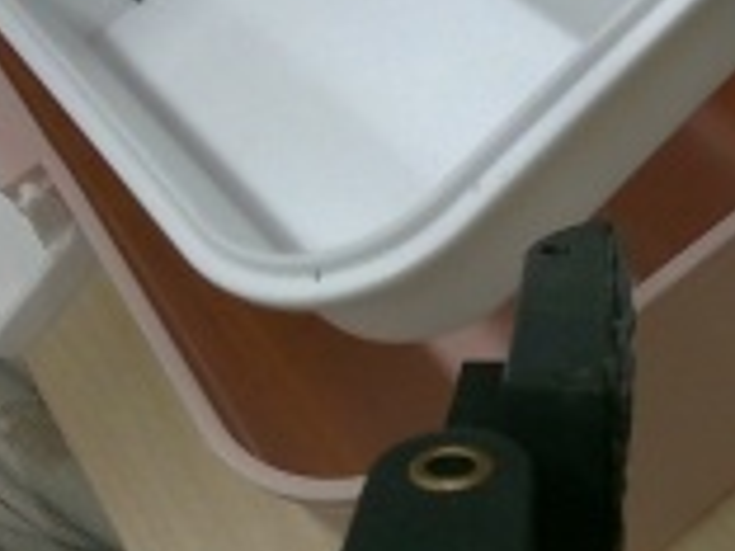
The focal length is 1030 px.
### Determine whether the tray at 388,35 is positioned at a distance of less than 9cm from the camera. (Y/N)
N

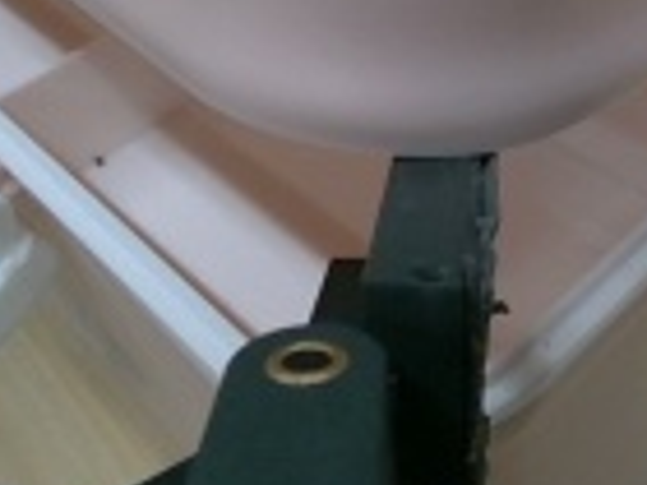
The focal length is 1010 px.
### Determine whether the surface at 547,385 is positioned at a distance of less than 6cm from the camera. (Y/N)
N

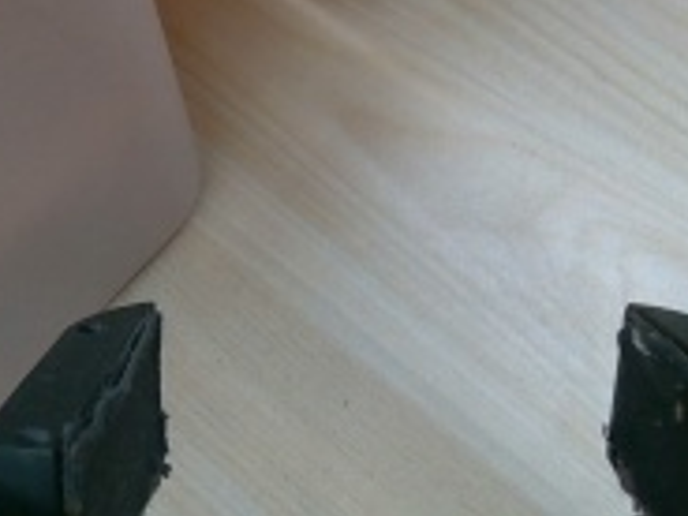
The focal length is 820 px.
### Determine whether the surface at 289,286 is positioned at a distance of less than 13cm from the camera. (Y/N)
N

